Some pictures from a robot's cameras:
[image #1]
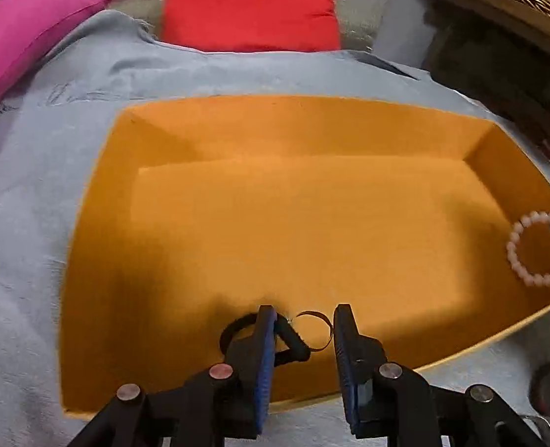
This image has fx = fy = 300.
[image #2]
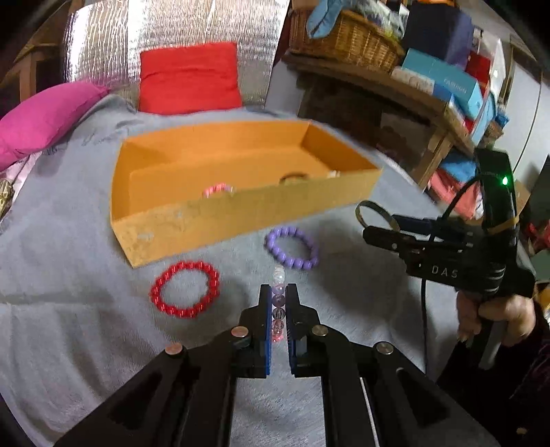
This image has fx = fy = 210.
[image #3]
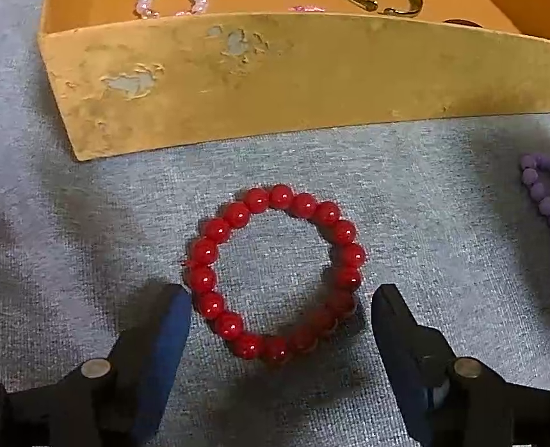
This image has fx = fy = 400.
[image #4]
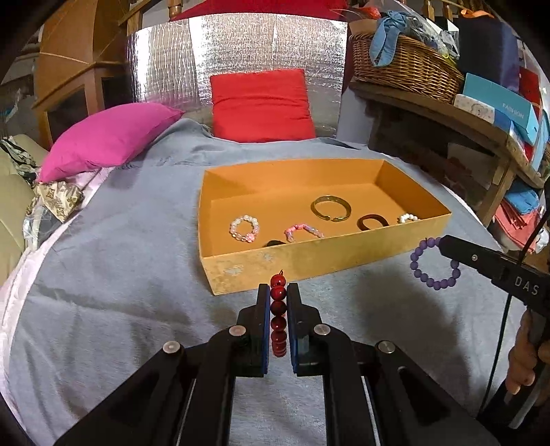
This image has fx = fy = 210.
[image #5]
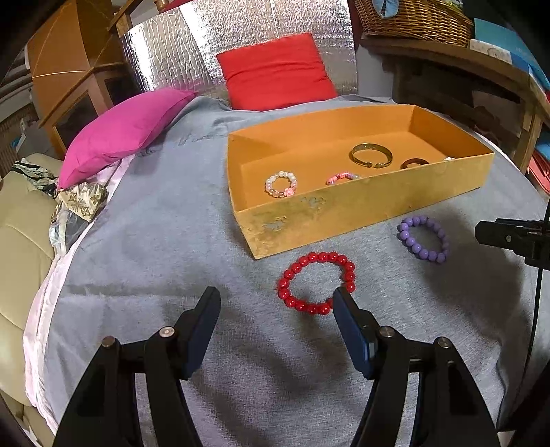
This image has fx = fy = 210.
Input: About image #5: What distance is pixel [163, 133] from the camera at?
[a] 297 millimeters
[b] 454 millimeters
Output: b
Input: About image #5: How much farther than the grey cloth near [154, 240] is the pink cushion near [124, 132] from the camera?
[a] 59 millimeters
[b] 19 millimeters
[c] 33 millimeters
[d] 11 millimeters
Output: a
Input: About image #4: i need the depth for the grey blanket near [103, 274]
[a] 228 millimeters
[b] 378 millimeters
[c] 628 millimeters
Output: a
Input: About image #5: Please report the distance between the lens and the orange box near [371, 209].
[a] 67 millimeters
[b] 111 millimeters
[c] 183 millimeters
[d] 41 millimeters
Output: c
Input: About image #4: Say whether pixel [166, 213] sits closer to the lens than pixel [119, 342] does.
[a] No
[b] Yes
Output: a
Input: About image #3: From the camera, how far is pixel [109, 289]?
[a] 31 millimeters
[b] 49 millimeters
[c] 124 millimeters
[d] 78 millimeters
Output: c
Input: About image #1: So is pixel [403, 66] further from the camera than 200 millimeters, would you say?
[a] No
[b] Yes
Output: b
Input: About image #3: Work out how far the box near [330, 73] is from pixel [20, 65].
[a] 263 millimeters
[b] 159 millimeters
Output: b
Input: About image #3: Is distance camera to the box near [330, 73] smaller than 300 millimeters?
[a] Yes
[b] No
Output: a
